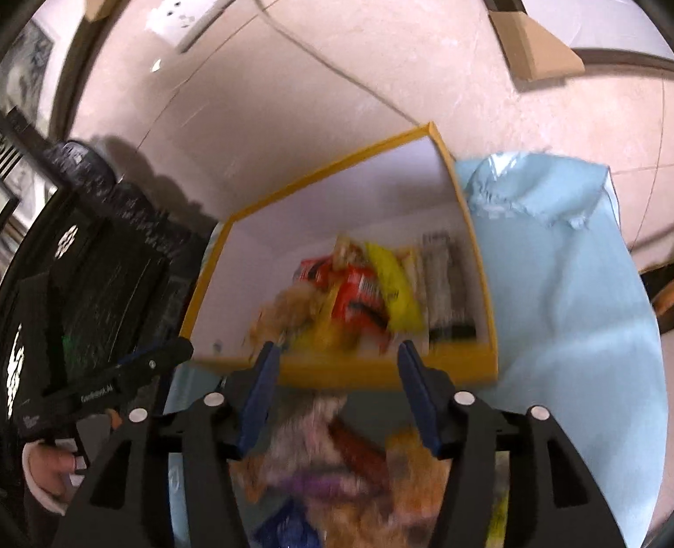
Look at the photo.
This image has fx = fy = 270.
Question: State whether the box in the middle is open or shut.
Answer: The box is open, with its contents visible.

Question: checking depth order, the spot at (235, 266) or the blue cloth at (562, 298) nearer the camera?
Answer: the blue cloth at (562, 298)

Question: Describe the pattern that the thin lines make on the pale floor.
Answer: Straight lines between large tiles

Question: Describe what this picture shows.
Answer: A gripper with two dark fingers is held over a pale blue cloth, facing an open yellow-edged box of assorted packets, with more packets lying in front of it and a tiled floor behind.

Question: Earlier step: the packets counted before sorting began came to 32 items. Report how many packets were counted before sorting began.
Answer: 32 items

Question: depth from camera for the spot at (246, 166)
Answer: about 390 mm

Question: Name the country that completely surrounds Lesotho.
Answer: Lesotho is completely surrounded by South Africa.

